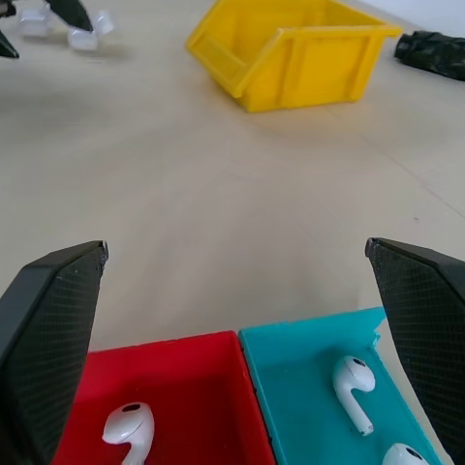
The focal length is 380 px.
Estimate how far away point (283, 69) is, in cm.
33.5
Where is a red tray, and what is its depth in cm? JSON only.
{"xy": [194, 383], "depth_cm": 16.8}
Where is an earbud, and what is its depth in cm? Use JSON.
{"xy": [130, 423], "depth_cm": 14.3}
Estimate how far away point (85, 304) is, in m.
0.09
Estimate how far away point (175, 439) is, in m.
0.15
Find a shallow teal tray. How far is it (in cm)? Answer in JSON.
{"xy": [291, 357], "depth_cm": 18.1}
